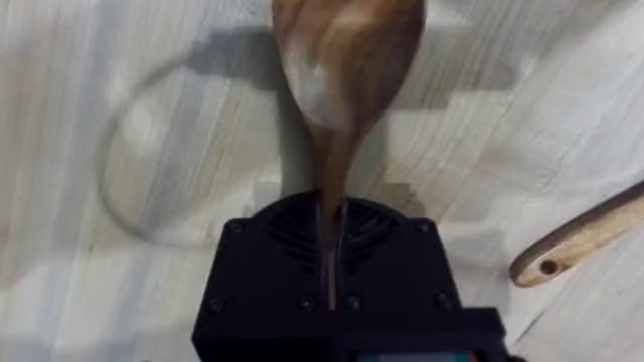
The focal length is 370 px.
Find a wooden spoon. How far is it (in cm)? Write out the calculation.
Pixel: (605, 222)
Edges: (571, 221), (591, 253)
Size in the image = √((591 − 571)² + (253 − 221)²) = 38 px
True size ≈ 2.1 cm
Depth = focal length × true size / size in the image = 370 × 2.1 / 38 = 20.4 cm
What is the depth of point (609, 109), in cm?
18.9
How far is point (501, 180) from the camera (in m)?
0.204
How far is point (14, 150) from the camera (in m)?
0.207
